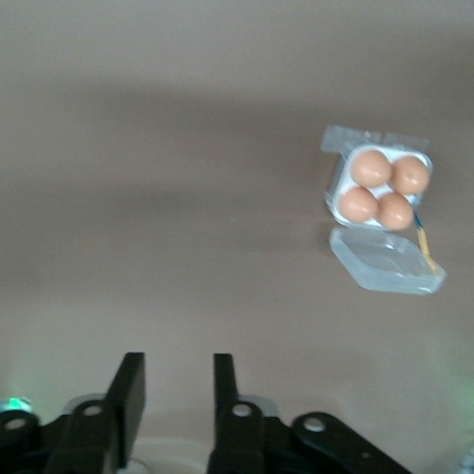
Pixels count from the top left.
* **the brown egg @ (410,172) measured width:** 4 cm
